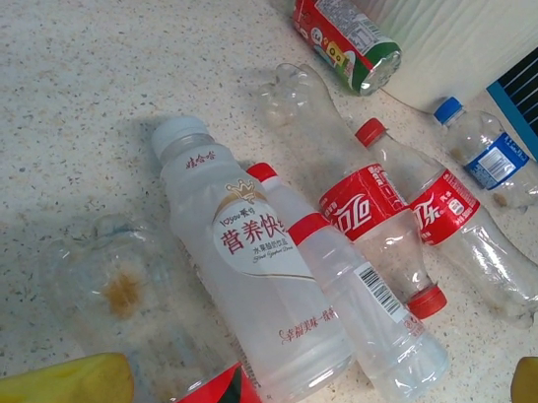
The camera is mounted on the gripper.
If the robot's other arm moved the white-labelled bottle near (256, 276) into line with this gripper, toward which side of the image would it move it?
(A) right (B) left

A

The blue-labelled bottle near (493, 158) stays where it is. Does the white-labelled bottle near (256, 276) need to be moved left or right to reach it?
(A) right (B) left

A

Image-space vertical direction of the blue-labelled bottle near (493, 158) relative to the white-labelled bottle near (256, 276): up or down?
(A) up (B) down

A

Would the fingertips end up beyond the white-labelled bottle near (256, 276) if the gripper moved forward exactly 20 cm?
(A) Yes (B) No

A

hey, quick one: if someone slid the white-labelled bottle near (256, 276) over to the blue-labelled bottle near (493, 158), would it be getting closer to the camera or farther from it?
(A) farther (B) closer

A

